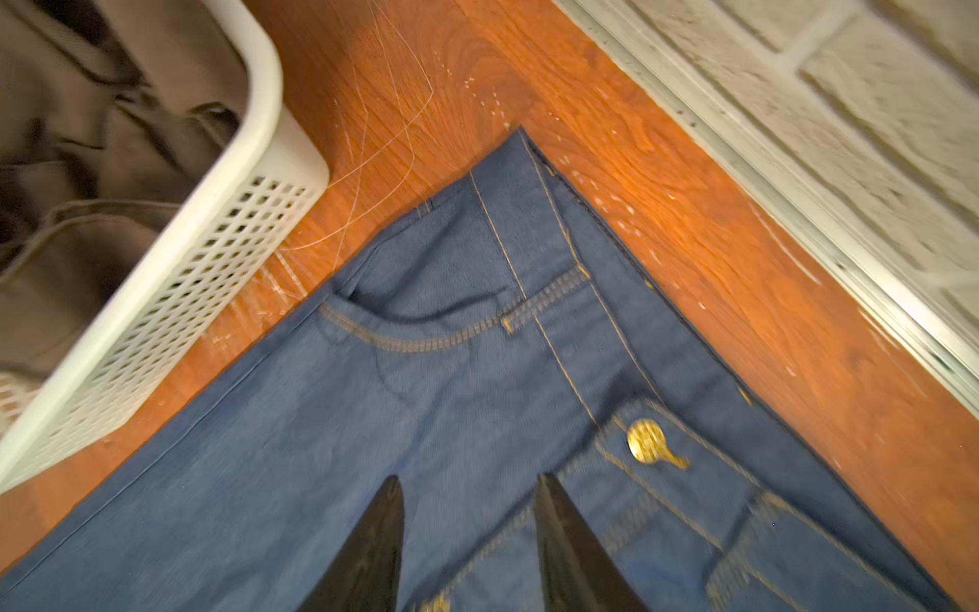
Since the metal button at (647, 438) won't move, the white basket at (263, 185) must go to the right in the image to meet it.
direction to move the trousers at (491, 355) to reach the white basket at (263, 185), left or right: left
